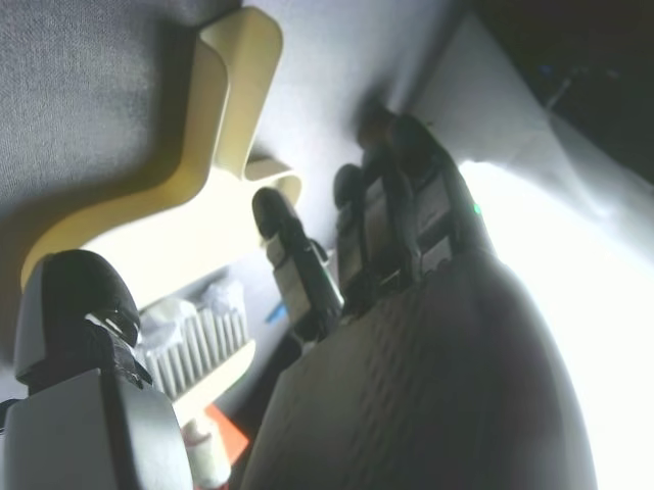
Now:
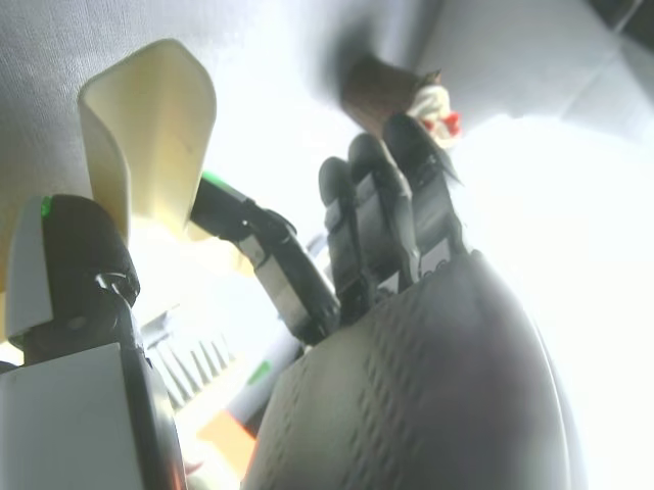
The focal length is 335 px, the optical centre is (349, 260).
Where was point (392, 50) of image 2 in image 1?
[397, 104]
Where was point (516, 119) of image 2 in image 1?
[478, 163]
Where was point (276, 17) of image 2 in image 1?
[337, 77]
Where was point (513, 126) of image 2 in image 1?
[475, 167]
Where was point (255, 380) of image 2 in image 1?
[233, 387]
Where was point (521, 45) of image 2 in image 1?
[483, 112]
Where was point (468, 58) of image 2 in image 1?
[445, 117]
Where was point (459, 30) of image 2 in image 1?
[440, 96]
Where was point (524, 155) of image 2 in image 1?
[483, 190]
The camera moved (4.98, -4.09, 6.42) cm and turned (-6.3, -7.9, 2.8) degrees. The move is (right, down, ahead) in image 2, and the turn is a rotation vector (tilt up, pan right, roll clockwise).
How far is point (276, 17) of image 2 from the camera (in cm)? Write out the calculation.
Match in image 1: (337, 77)
Lens distortion: small
Without the rotation = (337, 77) rotated by (6.3, 7.9, -2.8) degrees = (374, 25)
Shift in x = 374 - 276 = 98 px
Pixels from centre = 374 - 349 = 25 px
Depth = (focal length * move right - pixels from centre * move ahead) / shift = (335 * 4.98 - 25 * 6.42) / 98 = (1668.3 - 160.5) / 98 = 1507.8 / 98 = 15.4 cm
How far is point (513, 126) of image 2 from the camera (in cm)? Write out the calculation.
Match in image 1: (475, 167)
Lens distortion: small
Without the rotation = (475, 167) rotated by (6.3, 7.9, -2.8) degrees = (531, 110)
Shift in x = 531 - 513 = 18 px
Pixels from centre = 531 - 349 = 182 px
Depth = (focal length * move right - pixels from centre * move ahead) / shift = (335 * 4.98 - 182 * 6.42) / 18 = (1668.3 - 1168.44) / 18 = 499.86 / 18 = 27.8 cm
